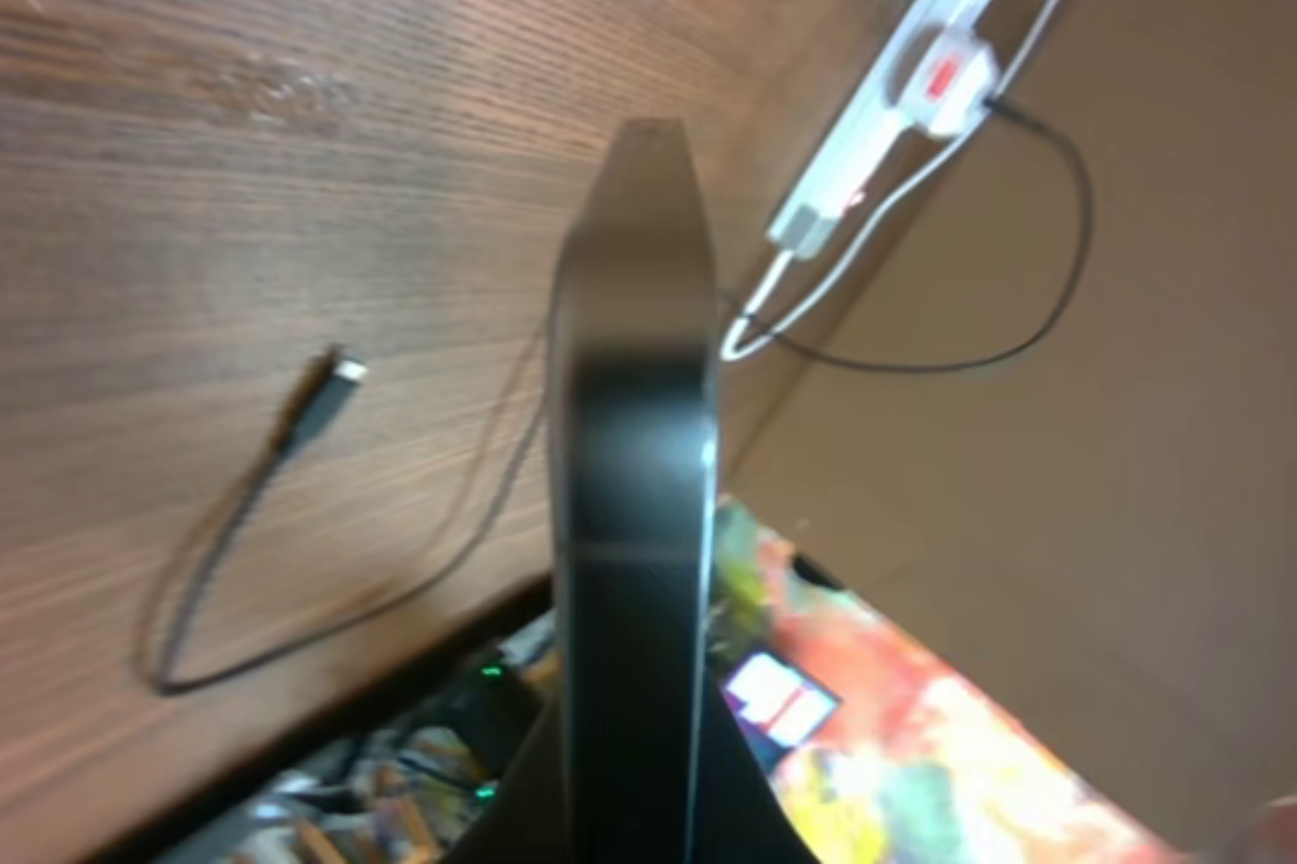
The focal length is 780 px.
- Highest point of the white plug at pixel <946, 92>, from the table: 6 centimeters
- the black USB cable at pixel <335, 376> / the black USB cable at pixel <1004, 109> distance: 75 centimeters
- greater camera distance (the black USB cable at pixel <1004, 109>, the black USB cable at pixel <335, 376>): the black USB cable at pixel <1004, 109>
